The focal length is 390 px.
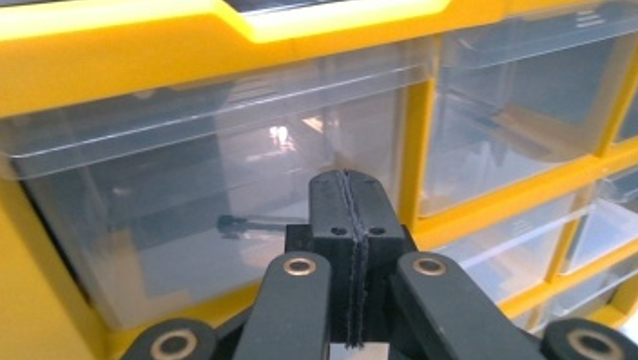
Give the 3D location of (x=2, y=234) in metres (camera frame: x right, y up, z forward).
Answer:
(-0.069, -0.012, 0.082)

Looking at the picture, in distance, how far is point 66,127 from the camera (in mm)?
81

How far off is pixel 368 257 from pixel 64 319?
0.08 metres

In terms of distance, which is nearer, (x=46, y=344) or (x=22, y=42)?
(x=22, y=42)

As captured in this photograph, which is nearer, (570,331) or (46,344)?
(570,331)

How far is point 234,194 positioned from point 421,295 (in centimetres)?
5.5

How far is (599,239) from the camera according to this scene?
0.869ft

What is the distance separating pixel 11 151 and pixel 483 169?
167mm

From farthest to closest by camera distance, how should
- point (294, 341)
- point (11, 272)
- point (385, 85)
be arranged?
point (385, 85) > point (11, 272) > point (294, 341)

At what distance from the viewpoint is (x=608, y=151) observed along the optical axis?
20.9 cm

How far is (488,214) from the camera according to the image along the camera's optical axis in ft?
0.60

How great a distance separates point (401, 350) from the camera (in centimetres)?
7.7

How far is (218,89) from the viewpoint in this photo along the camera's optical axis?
92mm

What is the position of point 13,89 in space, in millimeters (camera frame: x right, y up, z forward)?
(-58, 17, 71)

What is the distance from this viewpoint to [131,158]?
0.333 ft

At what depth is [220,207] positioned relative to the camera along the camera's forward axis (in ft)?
0.33

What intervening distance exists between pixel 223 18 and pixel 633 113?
23.5 centimetres

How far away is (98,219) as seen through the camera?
0.344 ft

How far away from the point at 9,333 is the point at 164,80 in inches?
2.94

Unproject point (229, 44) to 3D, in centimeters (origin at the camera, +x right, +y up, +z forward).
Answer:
(-2.0, 3.0, 8.5)

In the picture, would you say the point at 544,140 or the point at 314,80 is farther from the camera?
the point at 544,140

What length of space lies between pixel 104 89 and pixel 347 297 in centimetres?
6.8

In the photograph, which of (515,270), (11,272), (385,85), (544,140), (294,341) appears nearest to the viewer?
(294,341)
